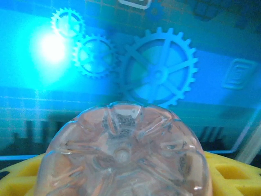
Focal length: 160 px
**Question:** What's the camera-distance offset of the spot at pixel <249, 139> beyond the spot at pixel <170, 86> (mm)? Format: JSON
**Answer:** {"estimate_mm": 239}

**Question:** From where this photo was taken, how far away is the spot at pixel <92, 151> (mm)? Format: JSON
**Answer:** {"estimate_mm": 63}

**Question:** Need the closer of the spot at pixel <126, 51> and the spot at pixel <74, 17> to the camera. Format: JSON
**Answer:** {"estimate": "spot at pixel <74, 17>"}

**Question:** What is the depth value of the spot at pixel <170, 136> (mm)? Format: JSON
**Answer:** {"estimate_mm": 70}

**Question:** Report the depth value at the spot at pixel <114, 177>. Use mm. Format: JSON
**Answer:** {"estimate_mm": 55}

